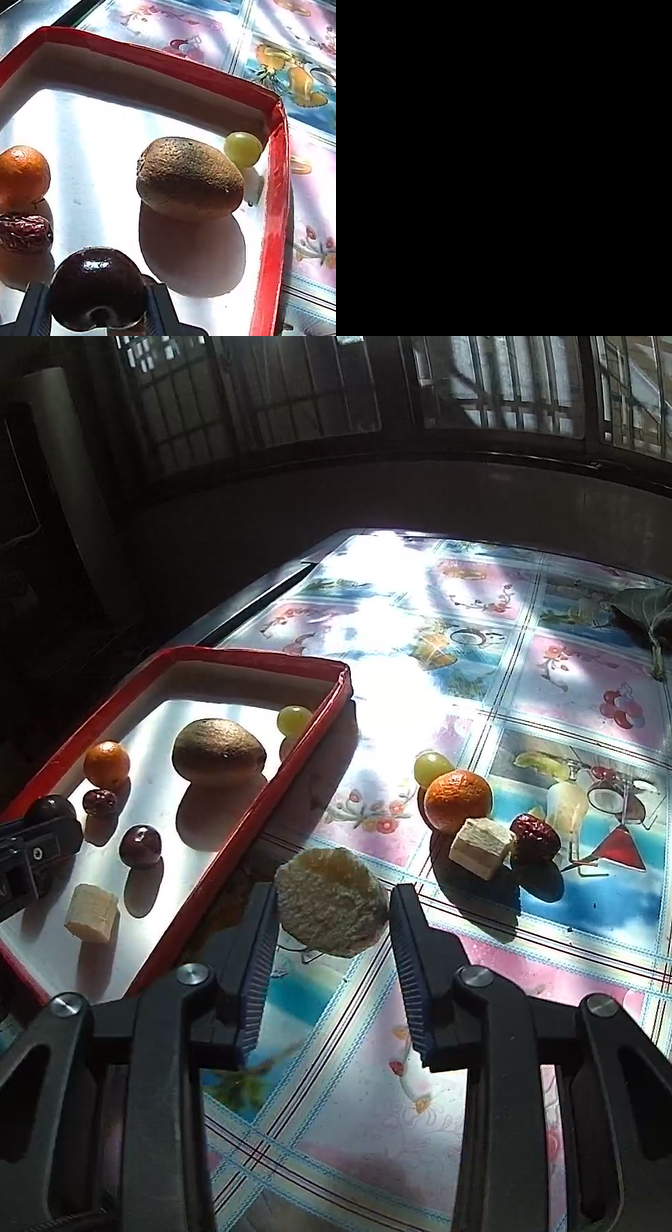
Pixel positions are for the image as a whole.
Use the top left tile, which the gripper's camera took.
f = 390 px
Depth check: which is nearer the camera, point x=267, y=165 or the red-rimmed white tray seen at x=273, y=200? The red-rimmed white tray seen at x=273, y=200, it seems.
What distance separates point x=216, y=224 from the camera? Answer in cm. About 23.6 cm.
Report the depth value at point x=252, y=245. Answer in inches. It's about 9.1 in away.
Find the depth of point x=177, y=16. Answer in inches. Roughly 16.0 in.
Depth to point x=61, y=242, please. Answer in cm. Estimated at 20.4 cm.
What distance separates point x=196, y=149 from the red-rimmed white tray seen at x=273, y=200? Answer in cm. I'd say 6.0 cm.
